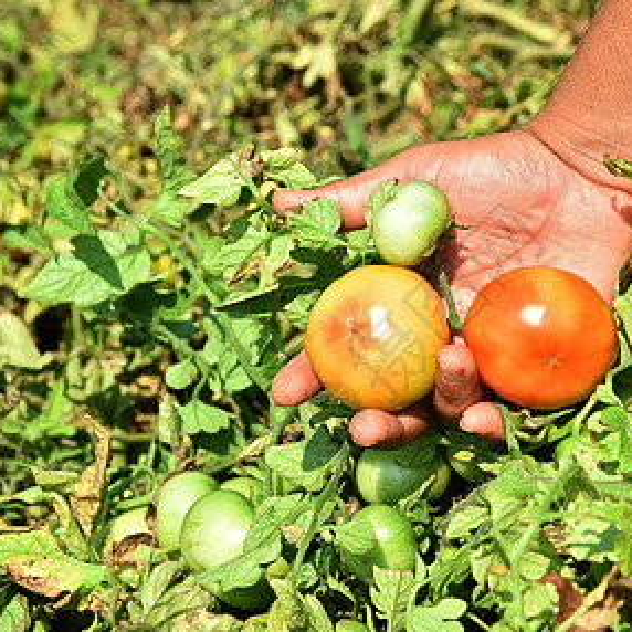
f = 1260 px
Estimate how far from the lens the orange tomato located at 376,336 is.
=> 55.7 cm
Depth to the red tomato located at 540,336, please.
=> 55.9 cm
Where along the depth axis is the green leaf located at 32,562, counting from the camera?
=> 59.1 cm
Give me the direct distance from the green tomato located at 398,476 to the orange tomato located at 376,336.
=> 7.7 cm
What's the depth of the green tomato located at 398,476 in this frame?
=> 59.5 cm
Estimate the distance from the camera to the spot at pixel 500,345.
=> 56.8 cm
